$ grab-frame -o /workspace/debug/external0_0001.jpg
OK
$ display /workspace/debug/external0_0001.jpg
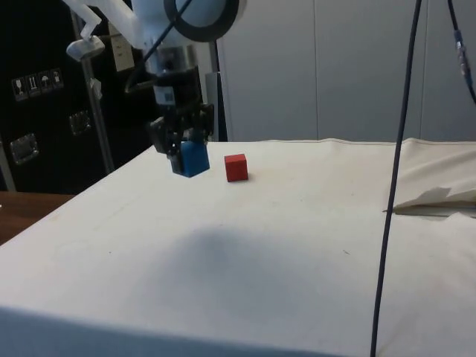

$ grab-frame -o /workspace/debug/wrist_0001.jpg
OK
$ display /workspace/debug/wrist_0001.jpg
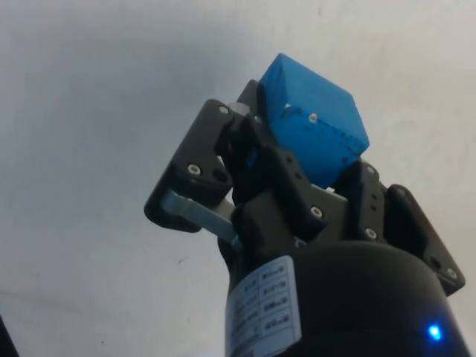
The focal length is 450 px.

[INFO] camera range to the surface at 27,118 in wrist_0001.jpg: 0.387 m
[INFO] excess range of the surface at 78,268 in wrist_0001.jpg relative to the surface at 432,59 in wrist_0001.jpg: 0.157 m
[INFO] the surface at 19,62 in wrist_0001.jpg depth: 0.352 m
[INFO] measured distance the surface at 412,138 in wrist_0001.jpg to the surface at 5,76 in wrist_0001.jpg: 0.354 m
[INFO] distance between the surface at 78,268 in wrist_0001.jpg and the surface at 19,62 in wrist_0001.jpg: 0.259 m
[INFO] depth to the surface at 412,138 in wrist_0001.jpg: 0.425 m
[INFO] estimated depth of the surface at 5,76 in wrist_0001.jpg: 0.359 m
